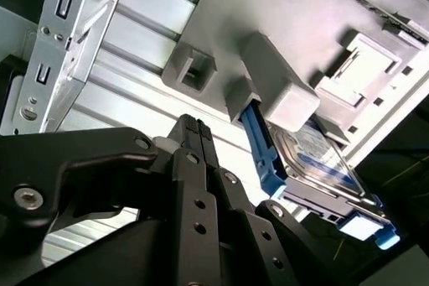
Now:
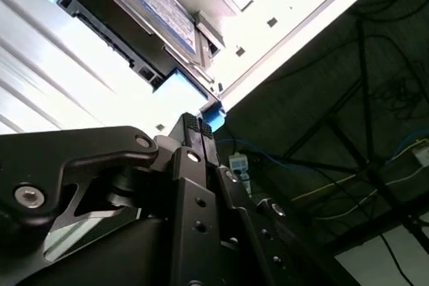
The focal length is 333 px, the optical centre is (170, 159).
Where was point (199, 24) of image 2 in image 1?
[327, 133]
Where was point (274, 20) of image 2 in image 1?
[379, 100]
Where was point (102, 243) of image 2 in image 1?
on the gripper
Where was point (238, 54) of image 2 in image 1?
[351, 131]
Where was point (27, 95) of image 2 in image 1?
hidden
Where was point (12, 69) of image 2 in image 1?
hidden
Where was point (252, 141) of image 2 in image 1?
hidden
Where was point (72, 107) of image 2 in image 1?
hidden
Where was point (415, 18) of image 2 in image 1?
out of view
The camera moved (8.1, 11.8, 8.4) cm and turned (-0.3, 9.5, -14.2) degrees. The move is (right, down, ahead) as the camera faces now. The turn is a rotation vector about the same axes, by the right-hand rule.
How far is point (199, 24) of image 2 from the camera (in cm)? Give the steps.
Match in image 1: (327, 133)
Lens distortion: small
Corrected for the turn = (327, 133) rotated by (0.3, -9.5, 14.2) degrees = (266, 163)
Shift in y = 163 - 24 = 139 px
Pixels from centre = 163 - 159 = 4 px
Depth = (focal length * move down - pixels from centre * move ahead) / shift = (333 * 11.8 - 4 * 8.4) / 139 = (3929.4 - 33.6) / 139 = 3895.8 / 139 = 28.0 cm
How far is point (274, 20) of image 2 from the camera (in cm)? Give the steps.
Match in image 1: (379, 100)
Lens distortion: small
Corrected for the turn = (379, 100) rotated by (0.3, -9.5, 14.2) degrees = (317, 145)
Shift in y = 145 - 20 = 125 px
Pixels from centre = 145 - 159 = -14 px
Depth = (focal length * move down - pixels from centre * move ahead) / shift = (333 * 11.8 - (-14) * 8.4) / 125 = (3929.4 - (-117.6)) / 125 = 4047 / 125 = 32.4 cm
